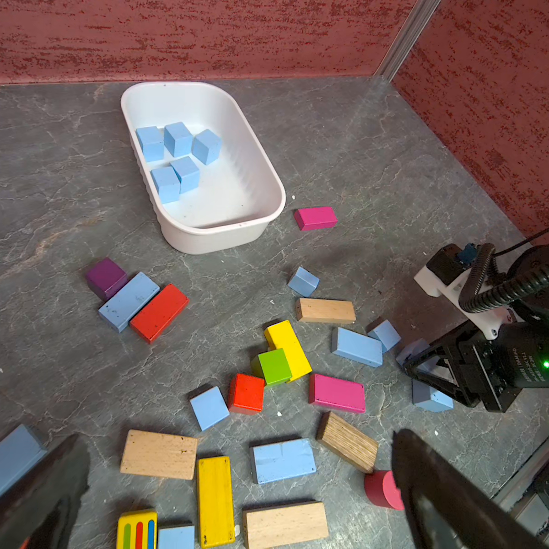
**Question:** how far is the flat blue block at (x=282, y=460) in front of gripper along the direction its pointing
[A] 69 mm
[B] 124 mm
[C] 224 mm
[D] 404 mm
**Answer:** B

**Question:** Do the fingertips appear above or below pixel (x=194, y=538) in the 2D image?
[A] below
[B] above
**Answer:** B

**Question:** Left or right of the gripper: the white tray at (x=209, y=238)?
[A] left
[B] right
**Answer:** A

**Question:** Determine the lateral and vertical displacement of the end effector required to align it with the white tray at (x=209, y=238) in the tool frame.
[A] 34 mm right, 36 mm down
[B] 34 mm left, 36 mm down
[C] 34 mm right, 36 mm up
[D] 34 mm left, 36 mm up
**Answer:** B

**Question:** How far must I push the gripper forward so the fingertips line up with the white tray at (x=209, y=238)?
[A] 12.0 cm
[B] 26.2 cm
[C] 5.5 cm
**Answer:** B

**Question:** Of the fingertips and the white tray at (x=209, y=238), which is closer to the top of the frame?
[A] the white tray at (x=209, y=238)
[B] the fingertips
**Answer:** A

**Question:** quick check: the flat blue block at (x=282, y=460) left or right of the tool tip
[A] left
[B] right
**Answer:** B

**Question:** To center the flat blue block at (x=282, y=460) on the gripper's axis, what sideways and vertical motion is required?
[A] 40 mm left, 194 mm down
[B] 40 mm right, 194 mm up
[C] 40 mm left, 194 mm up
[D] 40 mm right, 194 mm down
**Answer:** D

